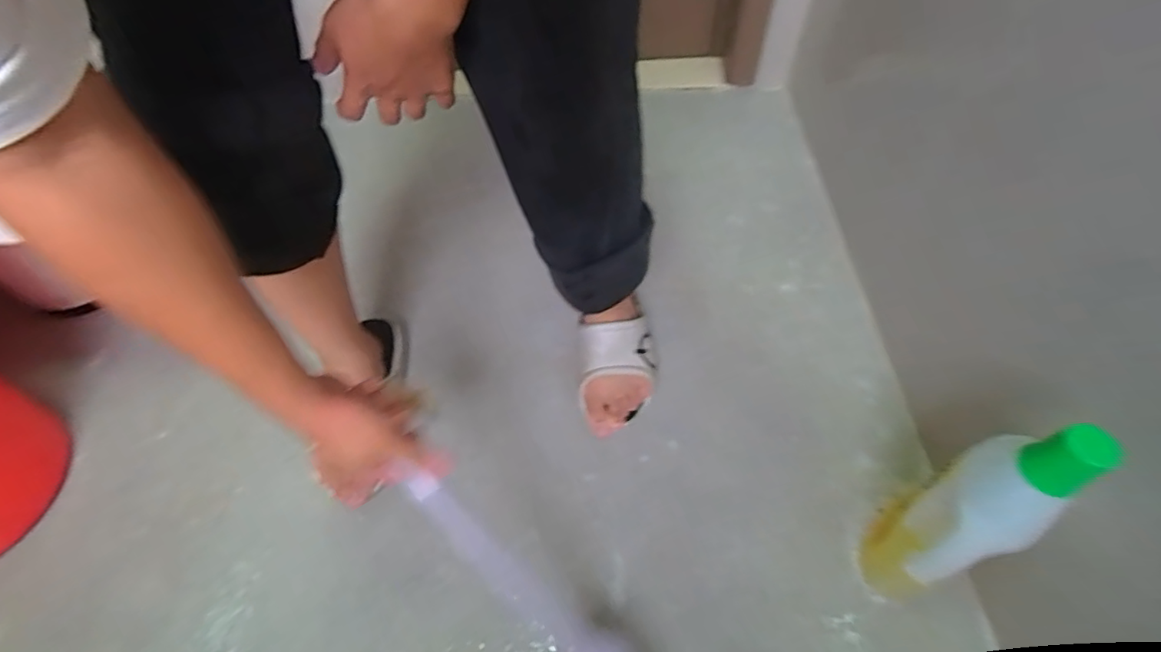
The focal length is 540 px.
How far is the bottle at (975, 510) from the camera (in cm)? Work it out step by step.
Edge pixels: (871, 587), (1106, 430)
Physical span ≈ 28.8 cm
Span in the image = √((1106 - 871)² + (587 - 430)²) = 283 px
Distance from the camera = focal length × physical span / span in the image = 540 × 28.8 / 283 = 55.0 cm
